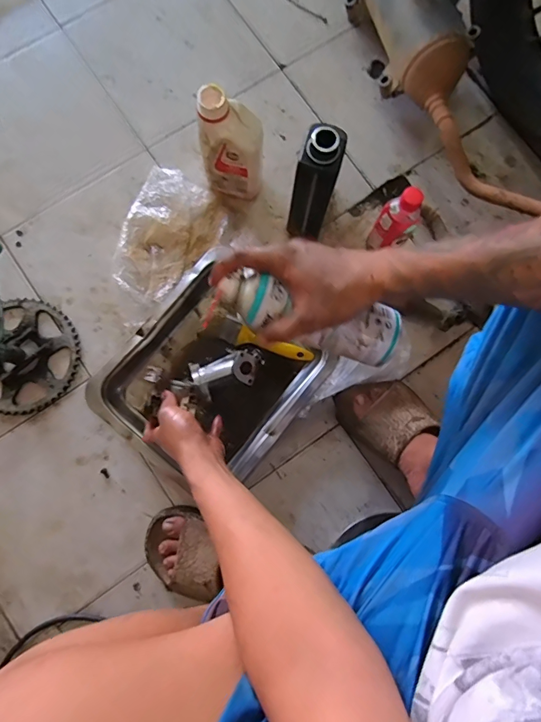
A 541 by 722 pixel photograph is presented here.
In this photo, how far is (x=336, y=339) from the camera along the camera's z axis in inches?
16.34

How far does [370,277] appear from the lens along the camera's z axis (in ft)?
1.165

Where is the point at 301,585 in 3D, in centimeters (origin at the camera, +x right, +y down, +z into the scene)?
(2.5, 18.0, 34.1)

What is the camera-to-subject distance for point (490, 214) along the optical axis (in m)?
0.774

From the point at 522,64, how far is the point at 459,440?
75.9cm

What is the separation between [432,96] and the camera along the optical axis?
2.263ft

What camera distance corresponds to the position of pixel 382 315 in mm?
422

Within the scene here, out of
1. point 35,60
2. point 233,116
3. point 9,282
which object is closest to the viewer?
point 233,116

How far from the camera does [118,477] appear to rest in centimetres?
68.8

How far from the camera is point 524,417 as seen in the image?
1.146 feet

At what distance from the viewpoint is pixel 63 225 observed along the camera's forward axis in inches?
29.67

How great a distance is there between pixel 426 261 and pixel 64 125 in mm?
756

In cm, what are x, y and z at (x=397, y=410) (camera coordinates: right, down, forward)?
(19.5, 7.6, 65.0)

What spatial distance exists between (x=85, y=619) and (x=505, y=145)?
1088mm

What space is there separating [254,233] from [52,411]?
454mm

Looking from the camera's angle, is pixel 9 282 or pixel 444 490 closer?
pixel 444 490

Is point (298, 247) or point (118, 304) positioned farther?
point (118, 304)

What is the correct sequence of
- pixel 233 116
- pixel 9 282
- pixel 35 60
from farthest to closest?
pixel 35 60, pixel 9 282, pixel 233 116

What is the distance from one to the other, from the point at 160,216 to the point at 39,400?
371 millimetres

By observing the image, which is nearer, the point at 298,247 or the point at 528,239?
the point at 528,239

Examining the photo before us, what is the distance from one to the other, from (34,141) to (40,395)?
1.533 ft

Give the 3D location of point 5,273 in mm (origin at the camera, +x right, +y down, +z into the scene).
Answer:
(-459, -152, 733)

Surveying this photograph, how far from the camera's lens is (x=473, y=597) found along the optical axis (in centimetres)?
27.7
